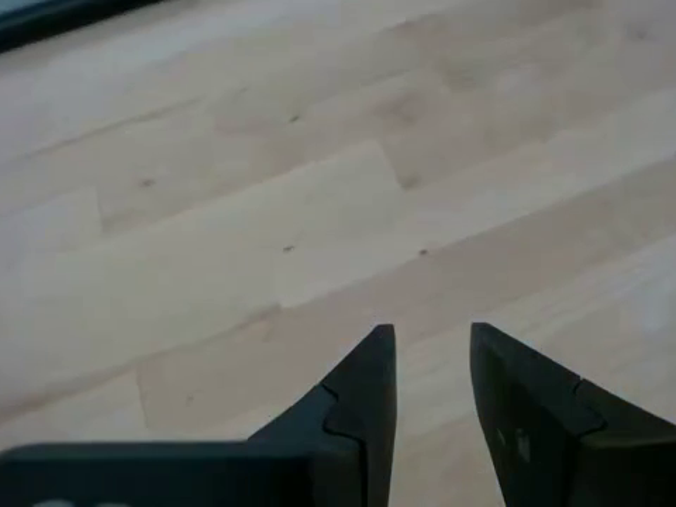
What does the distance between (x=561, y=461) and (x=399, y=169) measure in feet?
0.863

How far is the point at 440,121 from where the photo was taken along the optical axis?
0.318 metres

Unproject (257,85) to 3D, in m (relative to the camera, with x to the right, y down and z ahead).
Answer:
(-0.061, -0.128, 0.357)

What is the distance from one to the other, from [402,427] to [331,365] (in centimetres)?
5.2

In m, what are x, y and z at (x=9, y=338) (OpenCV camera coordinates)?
(-0.202, 0.053, 0.303)

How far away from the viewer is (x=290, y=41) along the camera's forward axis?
1.216 ft

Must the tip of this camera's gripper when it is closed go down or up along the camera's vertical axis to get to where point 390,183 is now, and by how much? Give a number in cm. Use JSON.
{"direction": "up", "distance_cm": 6.7}

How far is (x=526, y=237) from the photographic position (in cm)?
27.4

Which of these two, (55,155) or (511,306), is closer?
(511,306)

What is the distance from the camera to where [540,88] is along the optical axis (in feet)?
1.039

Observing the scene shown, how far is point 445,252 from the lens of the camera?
278mm

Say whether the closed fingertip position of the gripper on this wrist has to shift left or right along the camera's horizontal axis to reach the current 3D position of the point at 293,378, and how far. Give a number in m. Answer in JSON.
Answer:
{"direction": "left", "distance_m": 0.046}

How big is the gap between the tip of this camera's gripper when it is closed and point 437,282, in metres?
0.169

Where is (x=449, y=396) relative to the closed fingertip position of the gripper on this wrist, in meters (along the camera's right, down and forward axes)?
(0.040, 0.058, 0.137)

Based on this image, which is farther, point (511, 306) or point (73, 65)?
point (73, 65)

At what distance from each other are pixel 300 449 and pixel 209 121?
0.345m

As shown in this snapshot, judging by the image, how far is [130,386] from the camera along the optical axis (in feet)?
0.908

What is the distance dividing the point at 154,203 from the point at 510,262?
0.789ft

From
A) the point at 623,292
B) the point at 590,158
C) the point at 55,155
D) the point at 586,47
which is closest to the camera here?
the point at 623,292

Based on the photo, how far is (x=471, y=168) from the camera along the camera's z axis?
0.981 ft

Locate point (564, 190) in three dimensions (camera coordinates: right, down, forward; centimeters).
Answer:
(14.7, -4.1, 28.2)

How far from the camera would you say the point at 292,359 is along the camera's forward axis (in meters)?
0.267

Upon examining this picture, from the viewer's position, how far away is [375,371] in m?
0.079

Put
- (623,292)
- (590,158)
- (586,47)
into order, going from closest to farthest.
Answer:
(623,292) → (590,158) → (586,47)

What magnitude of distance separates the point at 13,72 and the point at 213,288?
0.273 meters

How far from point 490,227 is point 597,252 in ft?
0.217
